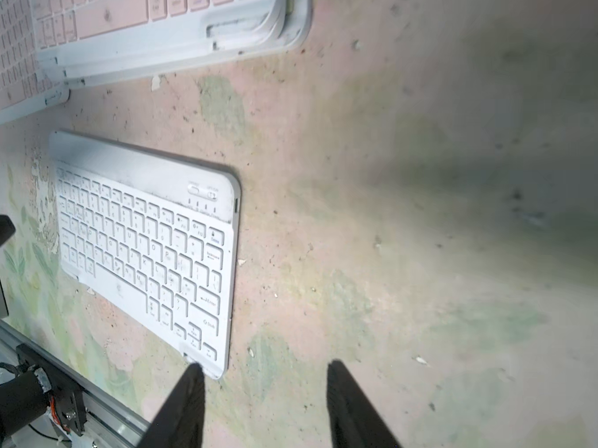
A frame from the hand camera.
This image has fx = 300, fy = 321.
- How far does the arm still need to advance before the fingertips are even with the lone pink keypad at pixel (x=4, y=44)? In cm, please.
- 32.3 cm
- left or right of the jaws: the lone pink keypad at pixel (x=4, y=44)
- Left
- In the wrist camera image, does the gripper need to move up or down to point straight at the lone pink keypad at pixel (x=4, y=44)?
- Up
